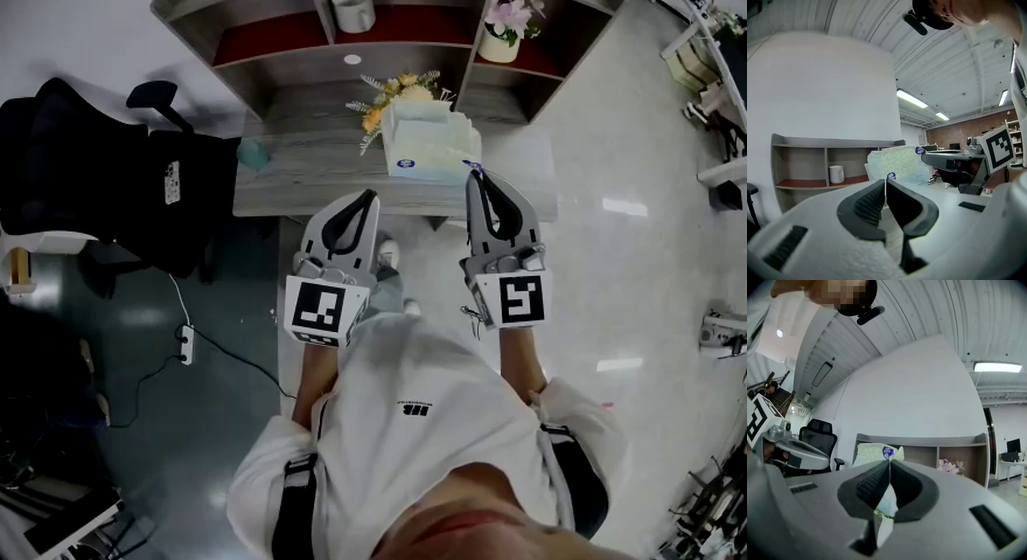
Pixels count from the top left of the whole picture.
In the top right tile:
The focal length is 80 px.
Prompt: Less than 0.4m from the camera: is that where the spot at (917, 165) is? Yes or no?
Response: yes

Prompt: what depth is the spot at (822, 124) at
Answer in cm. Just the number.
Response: 44.2

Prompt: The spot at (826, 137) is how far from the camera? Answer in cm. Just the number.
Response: 45.3

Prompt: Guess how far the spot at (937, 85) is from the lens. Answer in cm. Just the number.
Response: 180.0

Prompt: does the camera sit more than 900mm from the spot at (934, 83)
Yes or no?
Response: yes

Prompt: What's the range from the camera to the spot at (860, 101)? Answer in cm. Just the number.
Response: 61.3

